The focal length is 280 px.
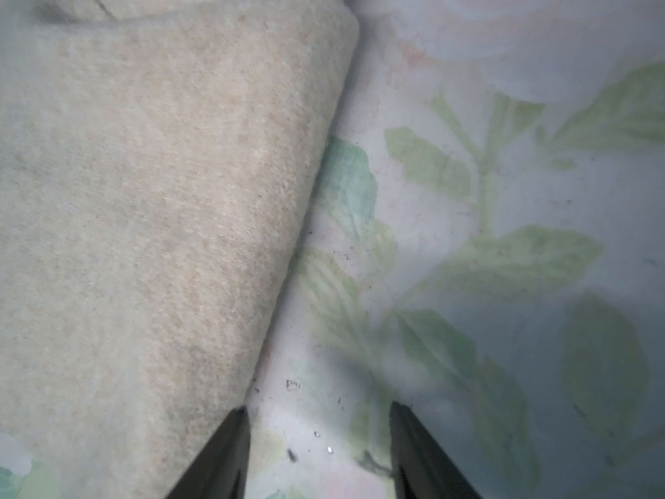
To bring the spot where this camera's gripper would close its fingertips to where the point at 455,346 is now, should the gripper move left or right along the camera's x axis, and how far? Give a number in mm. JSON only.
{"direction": "right", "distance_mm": 57}

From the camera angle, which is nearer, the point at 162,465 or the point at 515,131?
the point at 162,465

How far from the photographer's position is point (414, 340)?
0.12 m

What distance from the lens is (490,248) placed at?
0.397 ft

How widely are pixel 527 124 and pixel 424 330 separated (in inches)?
3.53

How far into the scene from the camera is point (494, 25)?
13.1 cm

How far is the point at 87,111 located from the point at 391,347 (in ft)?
0.63

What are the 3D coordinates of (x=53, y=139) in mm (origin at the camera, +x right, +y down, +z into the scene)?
(-162, -59, 150)

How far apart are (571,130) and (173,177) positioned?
0.548ft

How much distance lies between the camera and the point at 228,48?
0.381 ft

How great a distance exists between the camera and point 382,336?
0.413 ft

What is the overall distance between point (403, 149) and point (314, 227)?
0.05 meters

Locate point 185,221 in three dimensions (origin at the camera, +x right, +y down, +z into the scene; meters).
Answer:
(-0.065, -0.011, 0.119)

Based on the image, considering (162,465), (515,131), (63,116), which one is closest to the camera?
(162,465)

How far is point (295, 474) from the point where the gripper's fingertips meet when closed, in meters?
0.06

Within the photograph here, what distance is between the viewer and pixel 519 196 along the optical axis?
12.1 cm

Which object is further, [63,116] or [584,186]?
[63,116]

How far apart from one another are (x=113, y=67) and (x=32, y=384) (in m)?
0.17

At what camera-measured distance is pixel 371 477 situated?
0.393ft

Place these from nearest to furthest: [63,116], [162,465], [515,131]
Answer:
[162,465] < [515,131] < [63,116]

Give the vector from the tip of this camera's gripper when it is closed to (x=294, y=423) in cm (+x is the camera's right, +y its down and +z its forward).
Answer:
(-1.1, 2.4, 3.6)

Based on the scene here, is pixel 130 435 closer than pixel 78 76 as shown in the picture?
Yes

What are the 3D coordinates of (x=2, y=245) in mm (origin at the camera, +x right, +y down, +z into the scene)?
(-202, -2, 155)

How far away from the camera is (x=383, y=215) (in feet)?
0.43

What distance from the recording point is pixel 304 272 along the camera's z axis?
0.14 m

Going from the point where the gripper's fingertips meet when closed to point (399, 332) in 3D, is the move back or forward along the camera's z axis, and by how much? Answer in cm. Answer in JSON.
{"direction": "forward", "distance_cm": 3.1}

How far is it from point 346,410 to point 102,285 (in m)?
0.13
